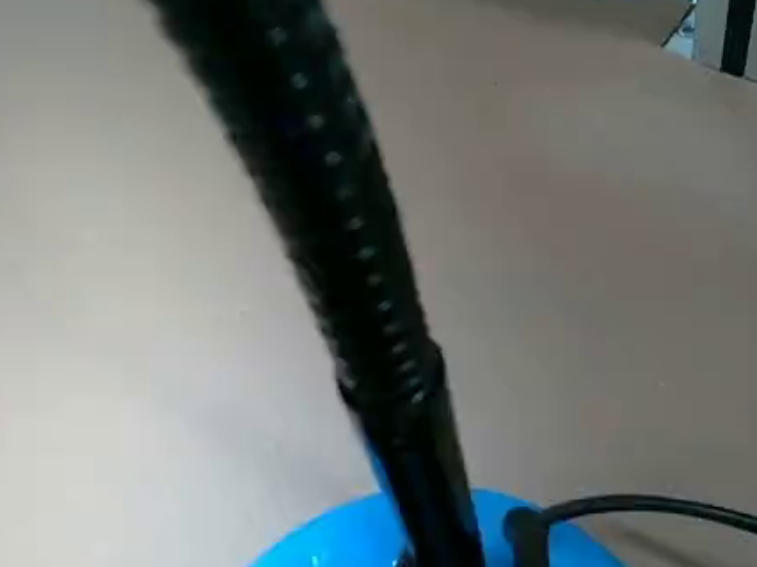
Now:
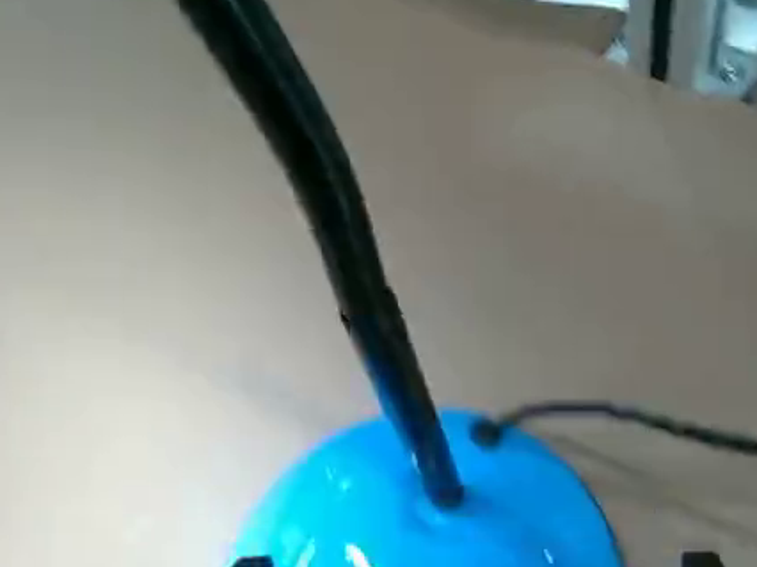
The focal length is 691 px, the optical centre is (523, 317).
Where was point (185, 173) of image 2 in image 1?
[166, 184]
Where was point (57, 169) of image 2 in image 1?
[21, 179]
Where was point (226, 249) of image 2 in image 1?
[206, 275]
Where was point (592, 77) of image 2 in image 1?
[652, 71]
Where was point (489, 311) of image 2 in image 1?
[528, 358]
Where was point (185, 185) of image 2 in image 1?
[165, 198]
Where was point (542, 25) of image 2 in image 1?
[593, 15]
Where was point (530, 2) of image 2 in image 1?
out of view
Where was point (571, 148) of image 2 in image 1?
[628, 156]
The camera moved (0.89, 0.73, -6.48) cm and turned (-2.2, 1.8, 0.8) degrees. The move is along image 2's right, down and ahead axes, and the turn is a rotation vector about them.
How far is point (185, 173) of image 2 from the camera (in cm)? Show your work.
In image 1: (166, 184)
Lens distortion: small
Corrected for the turn = (166, 184) rotated by (2.2, -1.8, -0.8) degrees = (133, 159)
Shift in x = 133 - 185 = -52 px
Pixels from centre = 133 - 523 = -390 px
Depth = (focal length * move right - pixels from centre * move ahead) / shift = (691 * 0.89 - (-390) * (-6.48)) / (-52) = (614.99 - 2527.2) / (-52) = -1912.21 / (-52) = 36.8 cm
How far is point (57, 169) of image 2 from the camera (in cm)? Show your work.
In image 1: (21, 179)
Lens distortion: small
Corrected for the turn = (21, 179) rotated by (2.2, -1.8, -0.8) degrees = (-20, 155)
Shift in x = -20 - 57 = -77 px
Pixels from centre = -20 - 523 = -543 px
Depth = (focal length * move right - pixels from centre * move ahead) / shift = (691 * 0.89 - (-543) * (-6.48)) / (-77) = (614.99 - 3518.64) / (-77) = -2903.65 / (-77) = 37.7 cm
